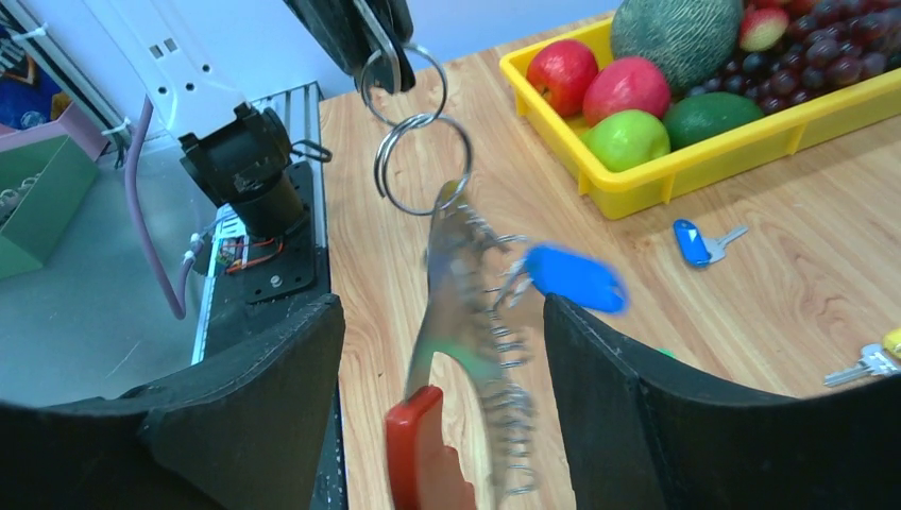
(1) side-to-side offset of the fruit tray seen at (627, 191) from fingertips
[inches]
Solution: right: 6.2
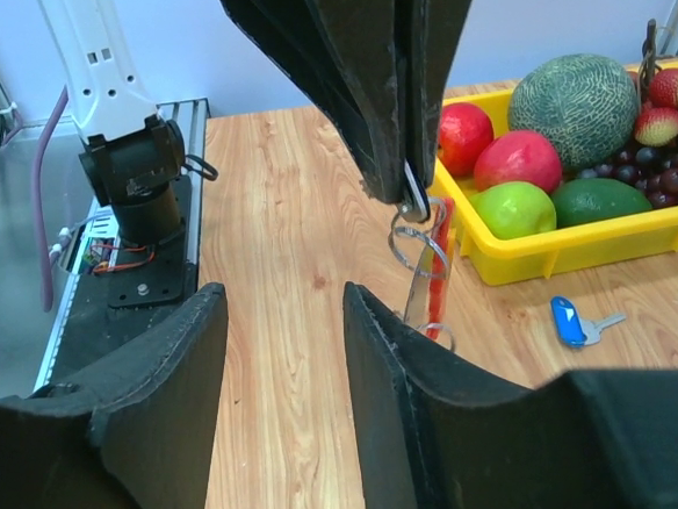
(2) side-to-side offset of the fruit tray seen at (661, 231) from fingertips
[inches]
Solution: right: 12.8
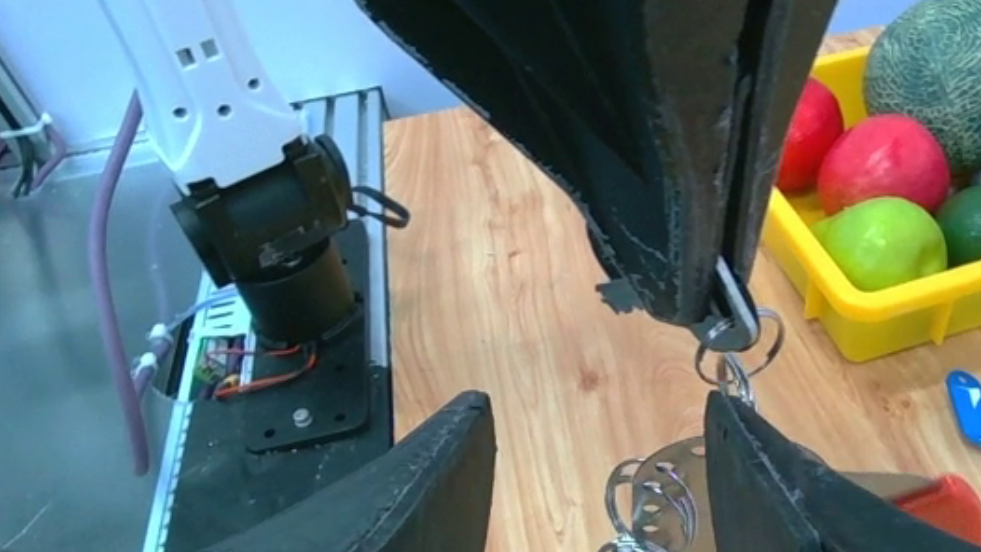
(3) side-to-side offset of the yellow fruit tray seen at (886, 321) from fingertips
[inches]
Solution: right: 6.2
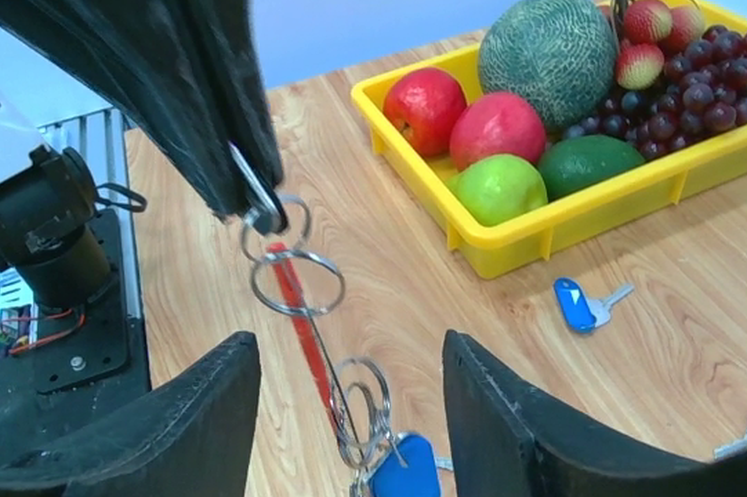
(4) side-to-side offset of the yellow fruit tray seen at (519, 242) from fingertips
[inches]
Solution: right: 5.0
